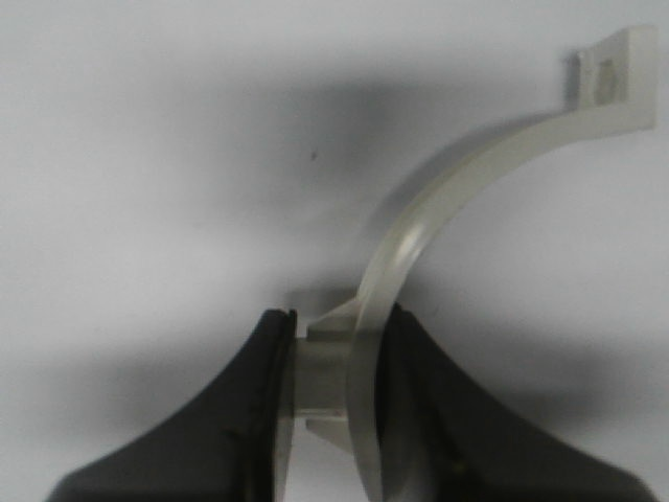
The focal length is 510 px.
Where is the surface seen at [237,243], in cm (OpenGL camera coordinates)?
(-2.5, -0.4, -12.9)

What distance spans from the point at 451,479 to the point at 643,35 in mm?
103

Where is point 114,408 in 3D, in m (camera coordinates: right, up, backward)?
(-0.057, -0.047, -0.133)

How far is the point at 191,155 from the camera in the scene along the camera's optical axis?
12.6 cm

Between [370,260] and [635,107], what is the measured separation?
0.069 m

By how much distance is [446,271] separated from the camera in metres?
0.134

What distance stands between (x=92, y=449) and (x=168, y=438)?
3.28 inches

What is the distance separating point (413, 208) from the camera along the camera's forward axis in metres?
0.117

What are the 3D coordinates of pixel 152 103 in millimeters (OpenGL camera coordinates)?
(-44, 30, -124)

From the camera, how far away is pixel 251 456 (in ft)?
0.212

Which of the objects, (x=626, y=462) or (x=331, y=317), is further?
(x=626, y=462)

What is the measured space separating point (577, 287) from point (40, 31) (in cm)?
14.7

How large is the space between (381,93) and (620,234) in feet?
0.239

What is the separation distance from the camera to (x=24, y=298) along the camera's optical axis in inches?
5.05

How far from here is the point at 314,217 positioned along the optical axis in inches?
5.10

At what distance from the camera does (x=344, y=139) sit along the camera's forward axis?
128mm

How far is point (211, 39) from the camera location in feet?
0.402

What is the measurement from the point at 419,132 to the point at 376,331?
0.050 metres

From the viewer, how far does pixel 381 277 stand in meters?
0.114

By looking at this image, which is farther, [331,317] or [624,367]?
[624,367]

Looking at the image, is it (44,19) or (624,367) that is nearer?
(44,19)
